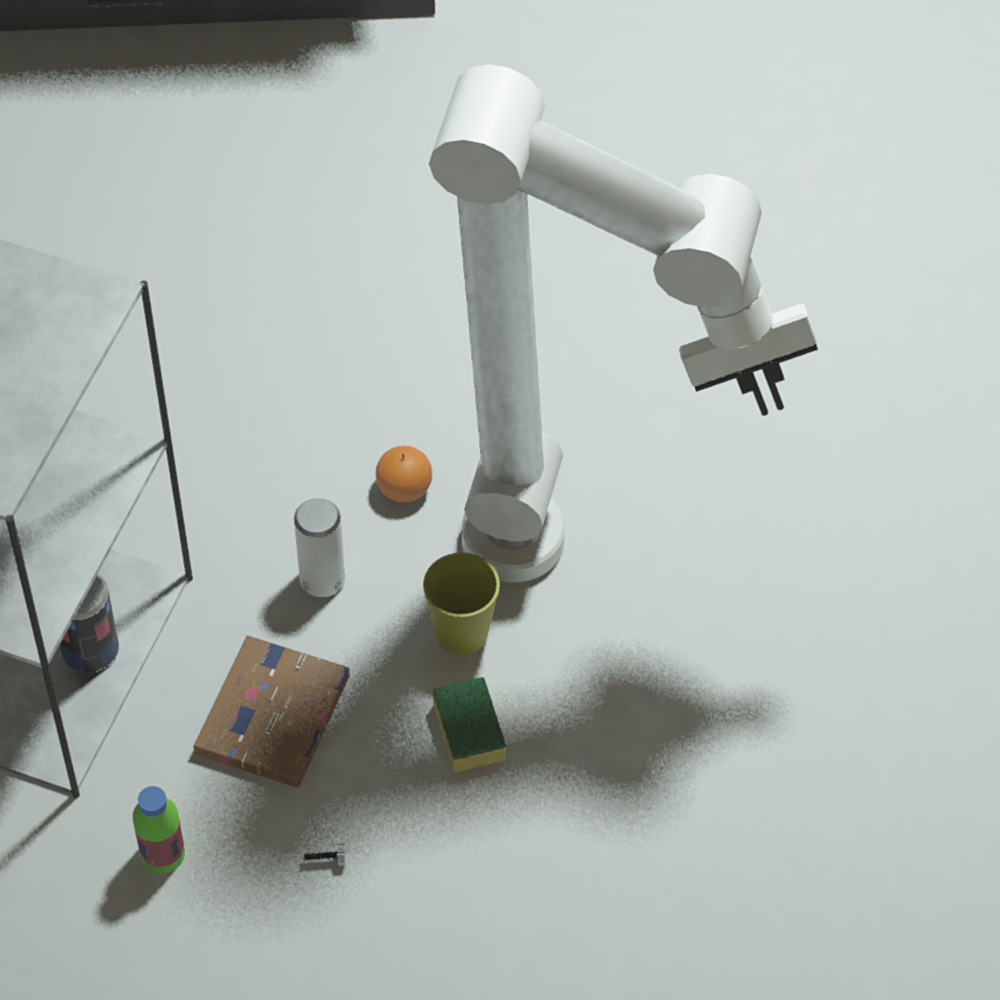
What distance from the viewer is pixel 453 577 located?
130.48 inches

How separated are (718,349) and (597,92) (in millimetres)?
885

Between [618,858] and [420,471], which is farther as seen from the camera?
[420,471]

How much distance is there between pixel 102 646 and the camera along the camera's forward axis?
3.270 m

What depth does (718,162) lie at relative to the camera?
3751mm

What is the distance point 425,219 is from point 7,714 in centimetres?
86.1

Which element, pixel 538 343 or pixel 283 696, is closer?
pixel 283 696

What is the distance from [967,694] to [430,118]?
3.494 ft

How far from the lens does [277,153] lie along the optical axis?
12.326ft

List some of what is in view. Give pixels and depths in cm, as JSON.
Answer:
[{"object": "bottle", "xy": [158, 831], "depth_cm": 310.0}, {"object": "sponge", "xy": [469, 724], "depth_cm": 324.0}]

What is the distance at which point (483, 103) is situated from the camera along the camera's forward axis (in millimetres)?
2806

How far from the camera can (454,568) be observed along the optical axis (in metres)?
3.303

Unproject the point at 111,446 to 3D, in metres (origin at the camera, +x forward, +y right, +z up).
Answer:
(3.154, -0.420, 0.058)

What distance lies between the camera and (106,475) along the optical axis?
3132 mm

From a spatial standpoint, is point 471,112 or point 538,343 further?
point 538,343

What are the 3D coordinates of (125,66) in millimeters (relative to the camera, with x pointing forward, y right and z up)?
(3841, -493, 571)

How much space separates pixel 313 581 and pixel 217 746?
0.758 ft

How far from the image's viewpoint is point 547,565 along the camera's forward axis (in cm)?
338.1
